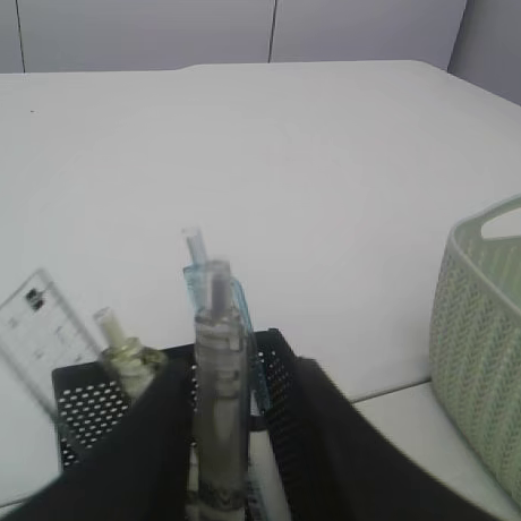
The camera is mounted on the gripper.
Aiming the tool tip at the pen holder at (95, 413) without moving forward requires 39 millimetres to the left and 23 millimetres down.
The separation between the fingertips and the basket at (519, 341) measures 156 millimetres.
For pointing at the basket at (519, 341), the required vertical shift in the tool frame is down.
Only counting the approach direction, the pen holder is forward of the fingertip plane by 26 millimetres.
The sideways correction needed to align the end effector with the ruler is 48 millimetres to the left.
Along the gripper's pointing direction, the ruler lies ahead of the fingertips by 17 millimetres.
